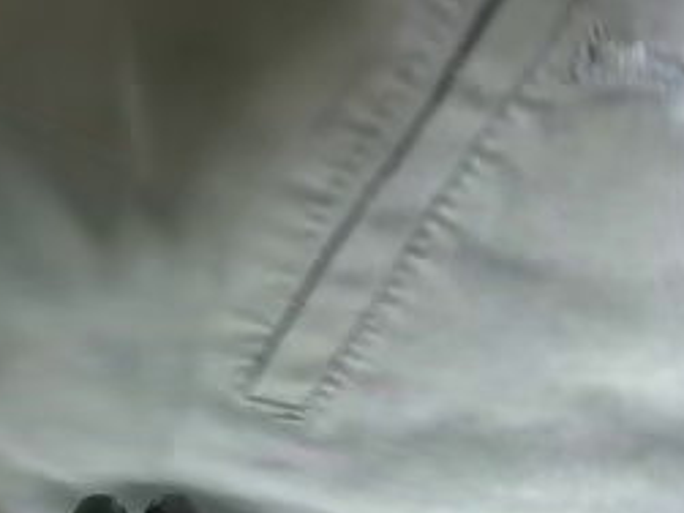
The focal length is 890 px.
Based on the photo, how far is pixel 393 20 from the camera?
0.455ft

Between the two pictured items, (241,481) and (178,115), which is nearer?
(178,115)

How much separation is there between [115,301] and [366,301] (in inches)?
1.64

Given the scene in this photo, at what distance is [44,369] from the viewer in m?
0.143

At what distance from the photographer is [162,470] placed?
0.505 feet

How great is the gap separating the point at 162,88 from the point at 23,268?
0.037m

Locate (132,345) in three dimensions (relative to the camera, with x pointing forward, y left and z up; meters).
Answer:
(0.146, 0.035, -0.015)

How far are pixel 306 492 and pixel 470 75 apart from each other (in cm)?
7.6

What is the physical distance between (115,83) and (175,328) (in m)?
0.043

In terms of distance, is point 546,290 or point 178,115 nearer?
point 178,115

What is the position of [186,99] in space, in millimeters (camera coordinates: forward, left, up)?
(133, 24, 24)

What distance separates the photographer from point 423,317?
15.5 centimetres

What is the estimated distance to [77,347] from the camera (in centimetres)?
14.4

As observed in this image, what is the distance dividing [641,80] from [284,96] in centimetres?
5.4

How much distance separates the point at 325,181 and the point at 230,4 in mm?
32

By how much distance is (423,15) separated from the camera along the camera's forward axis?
0.458 feet

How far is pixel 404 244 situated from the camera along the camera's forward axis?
15.1 cm

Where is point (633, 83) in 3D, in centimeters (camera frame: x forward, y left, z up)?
(14.6, -4.3, 2.6)

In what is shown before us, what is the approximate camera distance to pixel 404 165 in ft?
0.482

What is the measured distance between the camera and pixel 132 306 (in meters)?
0.144
